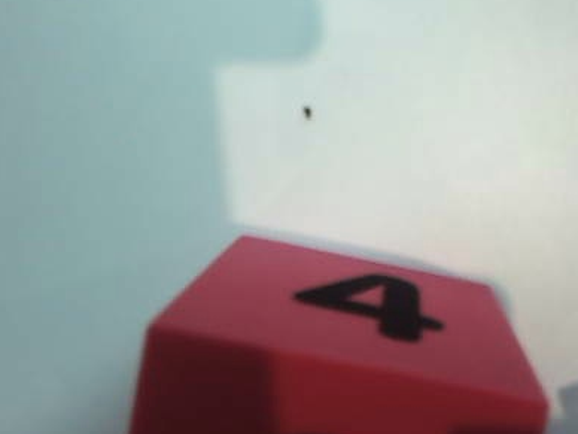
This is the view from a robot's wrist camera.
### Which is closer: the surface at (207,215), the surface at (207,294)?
The surface at (207,294) sits closer.

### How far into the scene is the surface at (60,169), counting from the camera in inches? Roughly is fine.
The depth is 5 inches.

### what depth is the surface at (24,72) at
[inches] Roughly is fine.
About 5 inches.

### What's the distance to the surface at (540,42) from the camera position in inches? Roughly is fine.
Looks like 5 inches.

